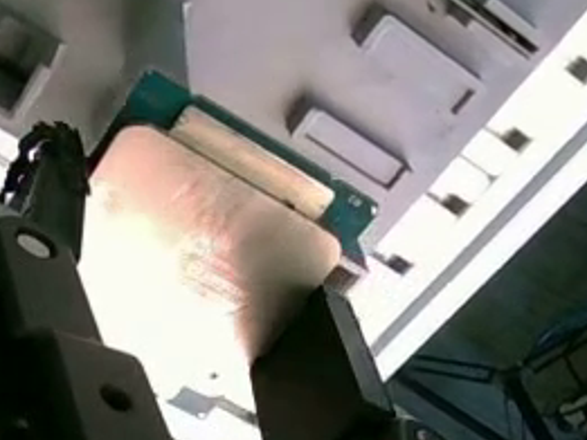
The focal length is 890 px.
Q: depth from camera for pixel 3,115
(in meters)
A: 0.352 m
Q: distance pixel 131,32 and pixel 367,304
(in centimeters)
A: 18.6 cm
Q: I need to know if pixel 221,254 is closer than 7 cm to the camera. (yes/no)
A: no
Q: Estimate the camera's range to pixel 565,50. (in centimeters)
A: 42.4 cm
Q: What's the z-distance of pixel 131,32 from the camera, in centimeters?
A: 38.4 cm
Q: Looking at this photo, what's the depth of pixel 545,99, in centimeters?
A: 43.4 cm
